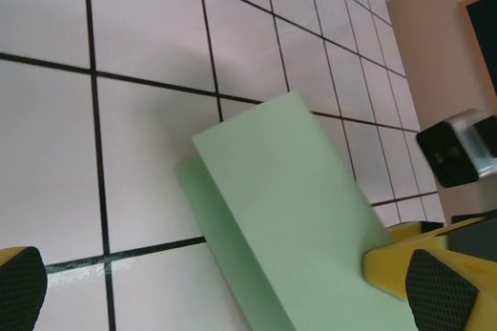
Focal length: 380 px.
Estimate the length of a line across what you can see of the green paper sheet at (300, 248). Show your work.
True size ≈ 9.8 cm
Edges: (230, 284), (373, 212)
Size in pixels = √((373 − 230)² + (284 − 212)²) = 160 px
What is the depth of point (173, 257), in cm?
21.7
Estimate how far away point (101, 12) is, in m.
0.227
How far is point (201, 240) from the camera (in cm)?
23.6
